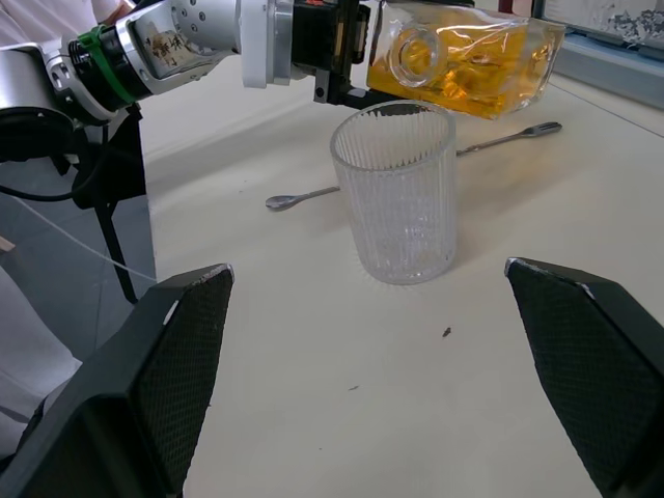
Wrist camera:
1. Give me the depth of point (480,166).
32.6cm, roughly.
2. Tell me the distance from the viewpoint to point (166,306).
Roughly 7.2cm.
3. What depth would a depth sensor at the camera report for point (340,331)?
I'd estimate 25.0cm.
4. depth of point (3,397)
I'd estimate 85.3cm.
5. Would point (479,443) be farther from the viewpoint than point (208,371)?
Yes
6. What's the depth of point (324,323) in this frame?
About 25.6cm from the camera.
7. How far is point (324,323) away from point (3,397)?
They're about 95.6cm apart.
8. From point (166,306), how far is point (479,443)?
Around 17.5cm, point to point.
